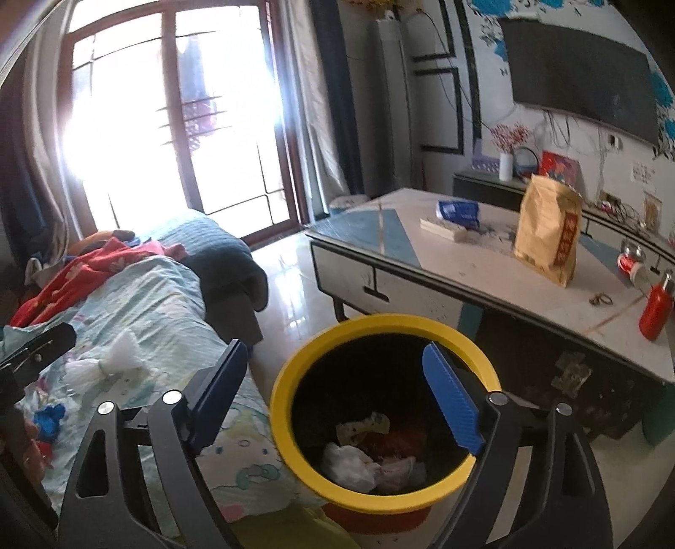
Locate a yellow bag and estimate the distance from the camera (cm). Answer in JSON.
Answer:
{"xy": [549, 232], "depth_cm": 46.8}

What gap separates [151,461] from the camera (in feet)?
0.49

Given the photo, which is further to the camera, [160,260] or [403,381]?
[160,260]

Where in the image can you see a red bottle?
(654, 313)

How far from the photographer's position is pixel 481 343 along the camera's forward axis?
0.57 meters

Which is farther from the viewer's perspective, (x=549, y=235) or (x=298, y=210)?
(x=298, y=210)

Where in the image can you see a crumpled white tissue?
(105, 365)

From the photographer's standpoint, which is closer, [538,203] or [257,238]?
[538,203]

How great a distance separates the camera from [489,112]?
4.775 ft

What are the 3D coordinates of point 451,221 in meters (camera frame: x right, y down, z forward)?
(0.398, -0.192, 0.811)

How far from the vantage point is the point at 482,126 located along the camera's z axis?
1.57 meters

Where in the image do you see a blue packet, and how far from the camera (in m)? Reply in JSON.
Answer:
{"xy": [459, 211], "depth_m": 0.819}

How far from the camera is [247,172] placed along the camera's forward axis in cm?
179.2

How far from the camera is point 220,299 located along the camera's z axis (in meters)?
0.83

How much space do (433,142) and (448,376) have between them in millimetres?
2413

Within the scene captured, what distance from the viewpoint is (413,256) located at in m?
0.70

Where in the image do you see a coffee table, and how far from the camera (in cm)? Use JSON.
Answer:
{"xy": [485, 270], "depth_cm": 58.9}

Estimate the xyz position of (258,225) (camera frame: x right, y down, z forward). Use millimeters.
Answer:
(-625, -425, 2033)

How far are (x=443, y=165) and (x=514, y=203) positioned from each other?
34.14 inches

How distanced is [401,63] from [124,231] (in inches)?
90.15

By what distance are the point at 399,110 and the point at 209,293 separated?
1945 mm

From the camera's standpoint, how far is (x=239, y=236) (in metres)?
1.96
